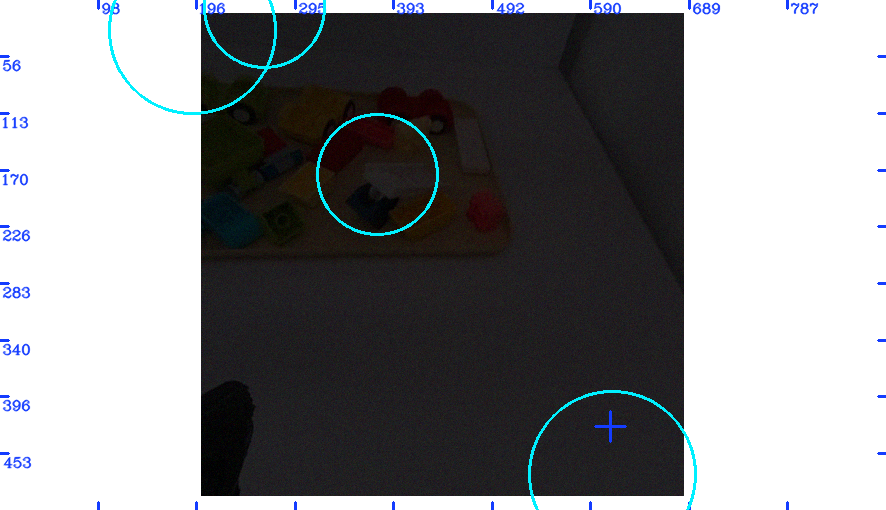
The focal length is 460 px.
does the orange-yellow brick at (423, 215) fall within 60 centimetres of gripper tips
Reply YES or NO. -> YES
